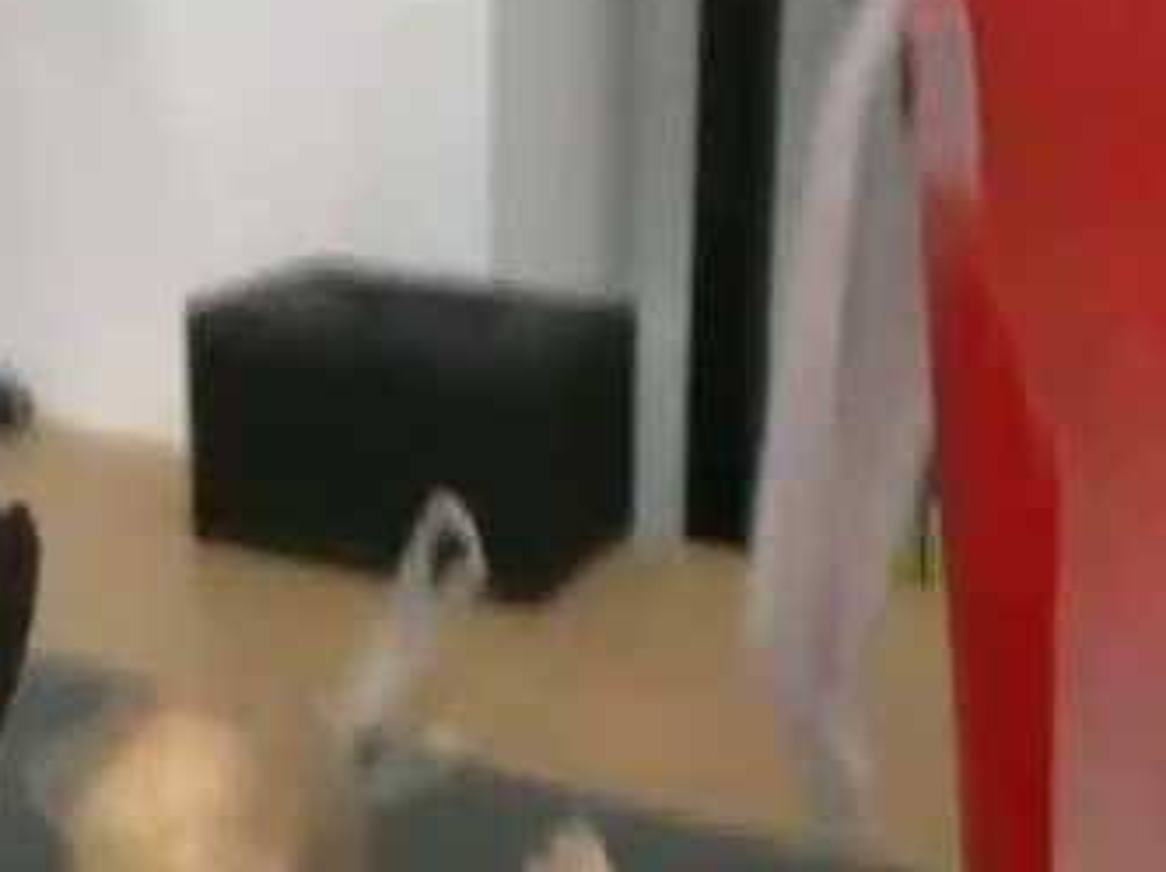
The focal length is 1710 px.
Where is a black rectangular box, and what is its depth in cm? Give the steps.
Position in the image: (355, 393)
Endpoints: (190, 395), (630, 459)
Apparent span = √((630 - 190)² + (459 - 395)²) = 445 px
Real span ≈ 22.3 cm
Distance from the camera = focal length · real span / apparent span = 1710 · 22.3 / 445 = 85.7 cm
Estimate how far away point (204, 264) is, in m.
1.001
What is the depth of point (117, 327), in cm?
103.5
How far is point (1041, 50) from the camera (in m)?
0.232
